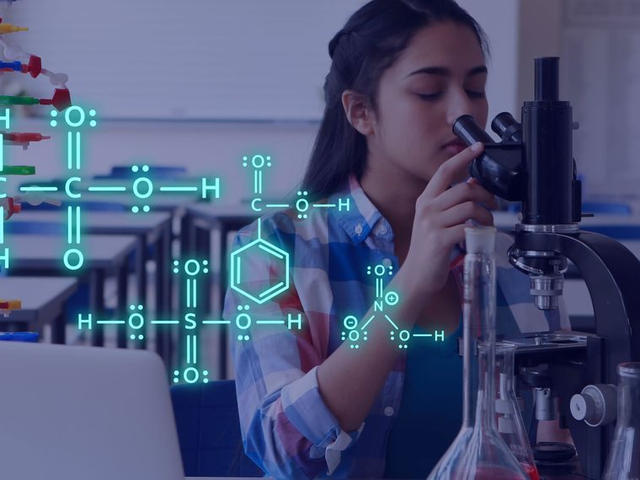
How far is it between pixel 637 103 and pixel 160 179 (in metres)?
5.63

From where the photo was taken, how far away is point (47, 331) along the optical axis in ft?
13.1

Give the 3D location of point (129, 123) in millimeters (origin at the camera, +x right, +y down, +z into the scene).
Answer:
(-1077, -659, 5847)

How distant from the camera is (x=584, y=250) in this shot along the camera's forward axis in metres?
0.85

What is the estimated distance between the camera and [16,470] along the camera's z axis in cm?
63

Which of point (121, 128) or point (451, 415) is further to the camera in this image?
point (121, 128)

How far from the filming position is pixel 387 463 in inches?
46.9

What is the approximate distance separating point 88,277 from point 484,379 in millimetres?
2210

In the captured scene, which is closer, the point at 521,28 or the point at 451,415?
the point at 451,415

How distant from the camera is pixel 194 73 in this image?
598 cm

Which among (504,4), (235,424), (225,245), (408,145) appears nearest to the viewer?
(408,145)

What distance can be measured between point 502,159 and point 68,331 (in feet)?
12.2

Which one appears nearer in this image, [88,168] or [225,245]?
[88,168]

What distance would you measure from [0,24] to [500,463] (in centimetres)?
65

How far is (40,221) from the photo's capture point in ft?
10.2

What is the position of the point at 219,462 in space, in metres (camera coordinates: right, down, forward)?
(-0.13, 0.30, 1.37)

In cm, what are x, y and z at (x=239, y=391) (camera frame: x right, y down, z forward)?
(-9, 17, 120)

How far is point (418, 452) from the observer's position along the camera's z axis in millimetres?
1193

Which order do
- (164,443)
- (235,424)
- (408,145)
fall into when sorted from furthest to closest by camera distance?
(235,424), (408,145), (164,443)

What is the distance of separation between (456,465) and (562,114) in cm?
30

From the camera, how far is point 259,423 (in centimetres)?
116

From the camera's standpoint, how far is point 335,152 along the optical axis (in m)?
1.21

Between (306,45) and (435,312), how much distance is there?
5.33 meters
